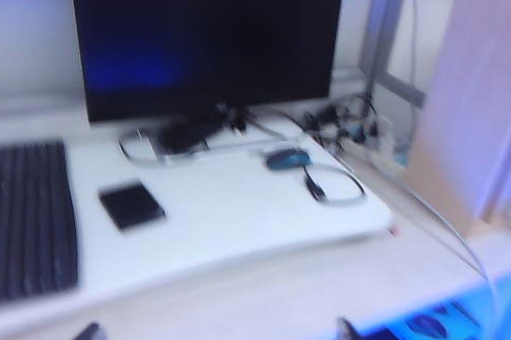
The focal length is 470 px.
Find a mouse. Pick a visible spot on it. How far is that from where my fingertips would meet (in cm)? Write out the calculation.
Where the fingertips would meet: at (218, 329), depth ≈ 9.5 cm
Mouse: at (289, 159), depth ≈ 98.3 cm
Forward = object depth - fingertip depth = 98.3 - 9.5 = 88.8 cm
Right of the fingertips ≈ 6.1 cm
Down from the fingertips ≈ 0.2 cm
Straight-line distance = sqrt(forward^2 + right^2 + down^2) = sqrt(88.8^2 + 6.1^2 + 0.2^2) = 89.0 cm
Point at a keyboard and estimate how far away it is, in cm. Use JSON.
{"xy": [22, 242], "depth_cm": 71.0}
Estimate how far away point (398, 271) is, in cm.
83.8
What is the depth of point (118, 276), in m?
0.693
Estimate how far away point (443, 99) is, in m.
0.924
